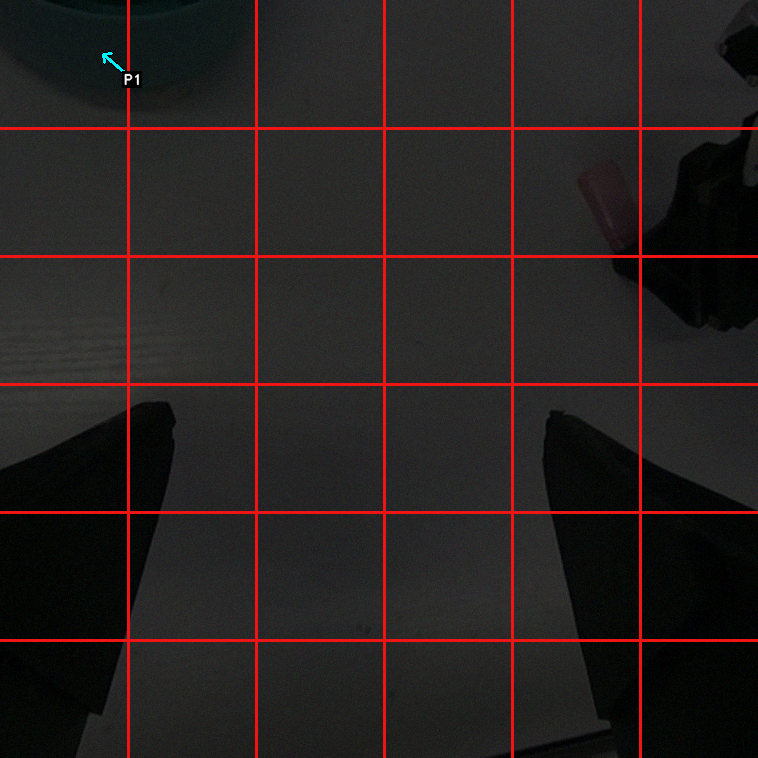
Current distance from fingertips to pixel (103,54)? 234 mm.
